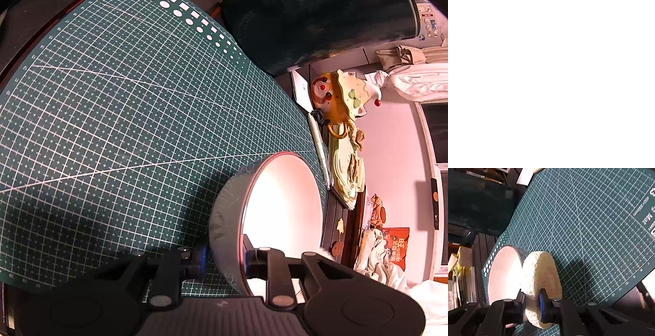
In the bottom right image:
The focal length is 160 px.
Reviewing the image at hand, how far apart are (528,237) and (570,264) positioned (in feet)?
0.391

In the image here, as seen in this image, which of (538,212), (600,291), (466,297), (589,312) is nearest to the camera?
(589,312)

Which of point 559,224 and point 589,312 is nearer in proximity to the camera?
point 589,312

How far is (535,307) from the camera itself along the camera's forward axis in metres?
0.117

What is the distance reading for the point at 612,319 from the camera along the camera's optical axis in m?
0.075

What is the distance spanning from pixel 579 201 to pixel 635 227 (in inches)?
3.71

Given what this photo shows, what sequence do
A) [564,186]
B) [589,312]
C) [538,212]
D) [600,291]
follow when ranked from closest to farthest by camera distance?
[589,312] < [600,291] < [564,186] < [538,212]

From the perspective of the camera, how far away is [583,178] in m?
0.217

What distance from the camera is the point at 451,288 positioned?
165.9 cm

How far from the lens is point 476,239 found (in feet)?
1.975

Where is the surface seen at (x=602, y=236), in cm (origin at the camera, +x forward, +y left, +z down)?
(18.2, -6.0, -1.8)

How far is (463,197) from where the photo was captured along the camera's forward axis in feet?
1.001

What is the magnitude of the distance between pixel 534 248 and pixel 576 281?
112 mm

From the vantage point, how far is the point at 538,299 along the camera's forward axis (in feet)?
0.382

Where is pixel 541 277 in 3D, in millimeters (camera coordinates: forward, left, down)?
(130, 8, 21)

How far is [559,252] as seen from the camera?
0.233 m

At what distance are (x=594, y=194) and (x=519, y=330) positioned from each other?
0.263m

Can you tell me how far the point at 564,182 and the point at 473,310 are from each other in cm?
23.6

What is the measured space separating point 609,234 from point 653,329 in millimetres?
131

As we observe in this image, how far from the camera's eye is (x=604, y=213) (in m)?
0.184

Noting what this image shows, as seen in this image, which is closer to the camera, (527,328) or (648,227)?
(648,227)

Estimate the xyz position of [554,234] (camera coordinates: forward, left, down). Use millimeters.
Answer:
(248, -5, -26)

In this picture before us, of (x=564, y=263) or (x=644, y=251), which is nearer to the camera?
(x=644, y=251)
